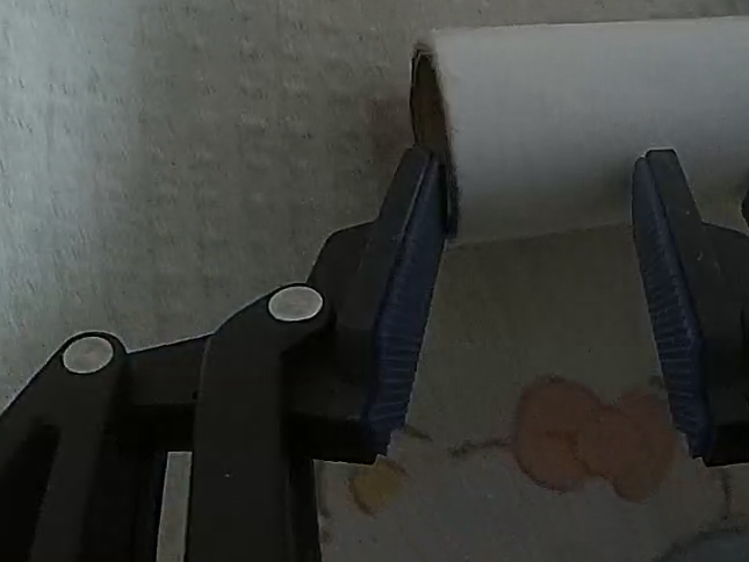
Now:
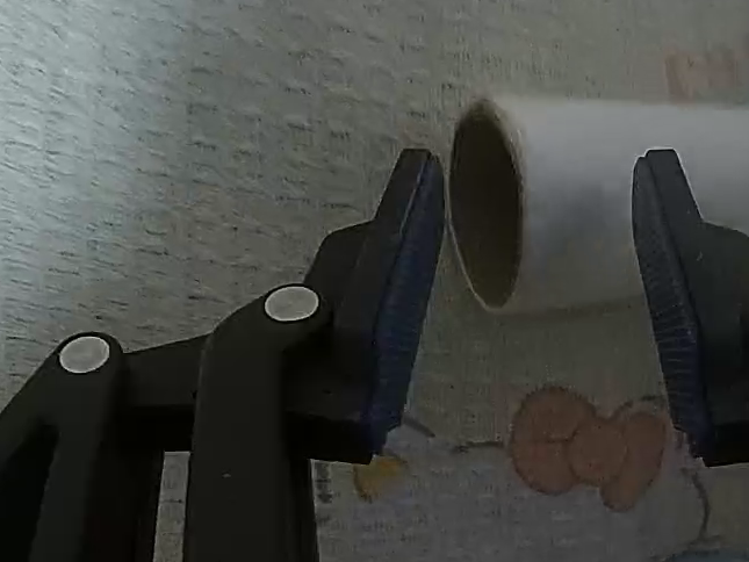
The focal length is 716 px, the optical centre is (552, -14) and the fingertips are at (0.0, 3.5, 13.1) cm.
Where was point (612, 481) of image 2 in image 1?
[624, 471]
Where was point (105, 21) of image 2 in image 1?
[49, 40]
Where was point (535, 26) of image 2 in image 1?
[502, 0]
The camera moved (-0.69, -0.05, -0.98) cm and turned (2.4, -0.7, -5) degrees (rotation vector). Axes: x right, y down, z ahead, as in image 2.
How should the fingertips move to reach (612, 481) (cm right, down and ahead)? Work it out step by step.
In image 1: (624, 471)
Lens distortion: too large to triangulate
Estimated depth ≈ 15.0 cm
Right of the camera ≈ 1.5 cm
Down from the camera ≈ 12.6 cm
From the fingertips = (right, down, depth) - fingertips = (1.5, 12.6, 15.0) - (0.0, 3.5, 13.1) = (1.5, 9.1, 1.9) cm
If I closed now, would that point be between the fingertips? no
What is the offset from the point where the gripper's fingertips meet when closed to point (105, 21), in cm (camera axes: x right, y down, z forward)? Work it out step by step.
In image 1: (49, 40)
Lens distortion: too large to triangulate
Estimated depth ≈ 12.8 cm
Right of the camera ≈ -9.3 cm
Down from the camera ≈ 0.7 cm
From the fingertips = (right, down, depth) - fingertips = (-9.3, 0.7, 12.8) - (0.0, 3.5, 13.1) = (-9.3, -2.8, -0.3) cm
If I closed now, would that point be between the fingertips? no
